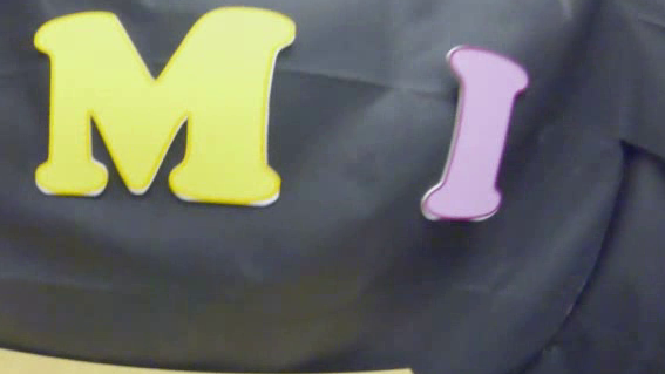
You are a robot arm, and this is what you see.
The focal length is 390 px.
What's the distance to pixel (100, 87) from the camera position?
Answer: Around 43.8 cm.
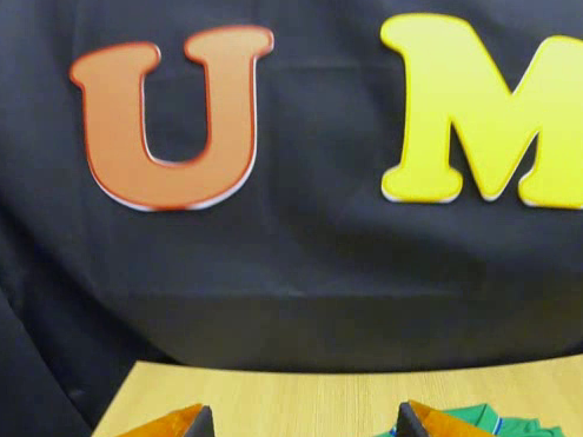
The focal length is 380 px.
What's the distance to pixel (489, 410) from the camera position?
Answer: Around 43.0 cm.
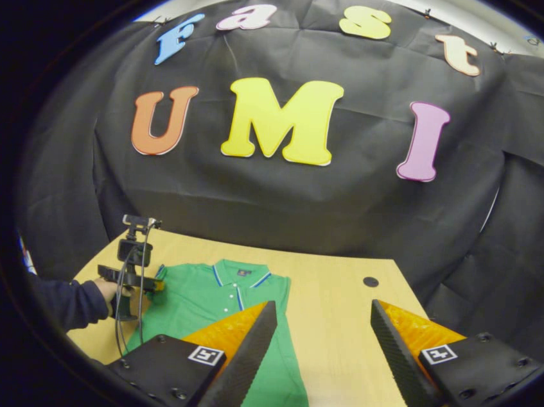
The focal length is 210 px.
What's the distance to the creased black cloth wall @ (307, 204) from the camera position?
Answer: Around 68.9 cm.
